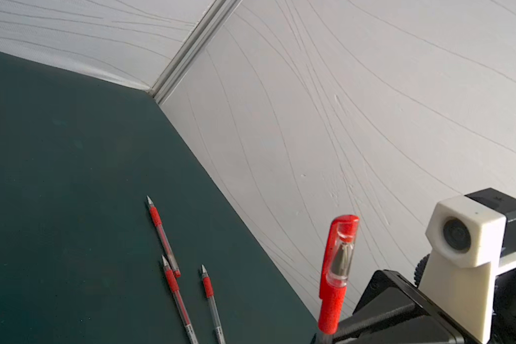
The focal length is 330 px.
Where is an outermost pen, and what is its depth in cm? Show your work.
Location: (152, 210)
Edge pixels: (147, 196), (178, 276)
Span in the image = √((178 - 147)² + (276 - 196)²) = 86 px
Actual span ≈ 13.0 cm
Depth = focal length × actual span / span in the image = 330 × 13.0 / 86 = 49.9 cm
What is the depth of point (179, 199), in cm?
58.7
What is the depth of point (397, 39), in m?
0.616
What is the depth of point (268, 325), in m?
0.541
